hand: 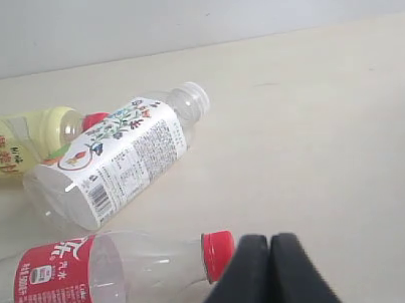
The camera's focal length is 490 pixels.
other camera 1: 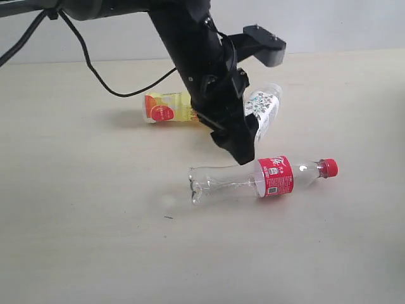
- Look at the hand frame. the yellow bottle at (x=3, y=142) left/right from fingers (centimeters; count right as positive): -22.8
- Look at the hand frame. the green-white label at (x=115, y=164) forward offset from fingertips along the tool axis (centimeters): 25.0
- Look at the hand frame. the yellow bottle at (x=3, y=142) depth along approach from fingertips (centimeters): 31.4
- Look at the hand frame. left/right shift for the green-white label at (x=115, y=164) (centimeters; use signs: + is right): -11.3
